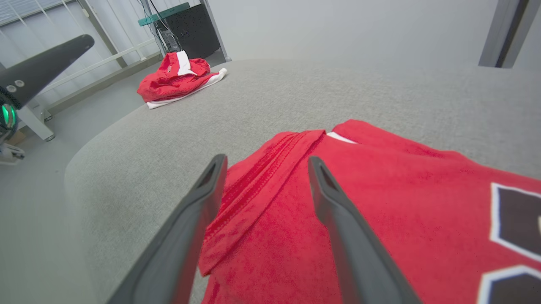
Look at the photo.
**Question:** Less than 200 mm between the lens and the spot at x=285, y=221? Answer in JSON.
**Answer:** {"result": true}

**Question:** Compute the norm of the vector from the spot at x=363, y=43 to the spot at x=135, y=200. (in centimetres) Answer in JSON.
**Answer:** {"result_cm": 68.6}

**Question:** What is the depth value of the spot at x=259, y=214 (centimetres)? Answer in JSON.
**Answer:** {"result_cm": 12.6}

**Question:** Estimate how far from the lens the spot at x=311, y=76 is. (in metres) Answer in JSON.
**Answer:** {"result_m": 0.342}

